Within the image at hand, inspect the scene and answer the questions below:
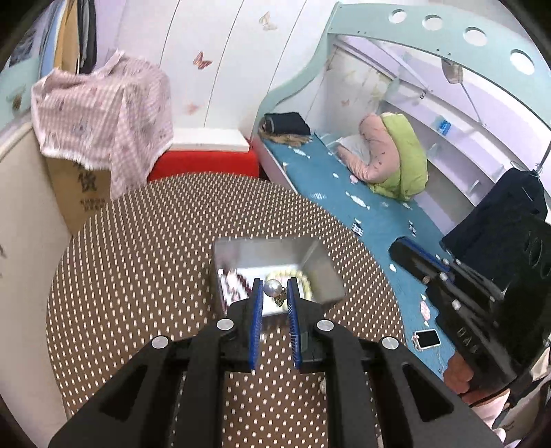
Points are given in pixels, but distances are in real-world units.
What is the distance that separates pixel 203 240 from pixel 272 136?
1251 millimetres

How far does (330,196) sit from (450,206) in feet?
3.63

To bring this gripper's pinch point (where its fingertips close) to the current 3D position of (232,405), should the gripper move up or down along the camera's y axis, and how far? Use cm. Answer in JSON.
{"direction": "down", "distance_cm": 15.3}

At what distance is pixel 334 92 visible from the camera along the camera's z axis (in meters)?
1.47

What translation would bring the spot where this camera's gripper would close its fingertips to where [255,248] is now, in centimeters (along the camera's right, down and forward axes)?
(-2.6, -1.3, 13.4)

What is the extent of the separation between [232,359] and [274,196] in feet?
1.30

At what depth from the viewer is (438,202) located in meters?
1.36

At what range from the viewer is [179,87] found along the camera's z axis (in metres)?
1.07

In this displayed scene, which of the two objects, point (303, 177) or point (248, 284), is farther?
point (303, 177)

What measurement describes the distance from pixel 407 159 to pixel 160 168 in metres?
1.59

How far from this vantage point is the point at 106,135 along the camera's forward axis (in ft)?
1.68

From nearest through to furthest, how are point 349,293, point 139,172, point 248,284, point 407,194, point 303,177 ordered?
1. point 248,284
2. point 349,293
3. point 139,172
4. point 303,177
5. point 407,194

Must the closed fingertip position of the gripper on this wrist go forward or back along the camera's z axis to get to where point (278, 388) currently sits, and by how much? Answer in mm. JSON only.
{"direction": "forward", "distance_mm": 67}

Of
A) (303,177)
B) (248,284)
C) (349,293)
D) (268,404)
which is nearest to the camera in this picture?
(268,404)

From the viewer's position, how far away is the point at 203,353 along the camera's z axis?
0.07 meters

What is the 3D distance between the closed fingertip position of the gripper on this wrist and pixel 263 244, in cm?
13.4

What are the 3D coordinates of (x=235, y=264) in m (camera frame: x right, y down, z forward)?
(-0.055, 0.045, 0.278)

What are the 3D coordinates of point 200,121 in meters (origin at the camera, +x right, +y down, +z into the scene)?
(-0.552, -0.797, 1.332)

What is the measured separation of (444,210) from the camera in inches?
52.03

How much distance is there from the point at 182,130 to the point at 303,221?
4.240ft

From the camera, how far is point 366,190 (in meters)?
1.33

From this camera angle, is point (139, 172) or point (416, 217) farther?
point (416, 217)

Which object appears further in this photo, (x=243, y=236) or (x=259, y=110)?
(x=259, y=110)

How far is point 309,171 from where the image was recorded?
123.0cm

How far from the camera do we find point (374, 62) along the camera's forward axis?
4.153ft

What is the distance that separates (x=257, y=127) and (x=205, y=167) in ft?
1.74

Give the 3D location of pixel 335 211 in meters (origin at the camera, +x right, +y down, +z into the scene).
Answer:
(0.287, -0.097, 1.016)
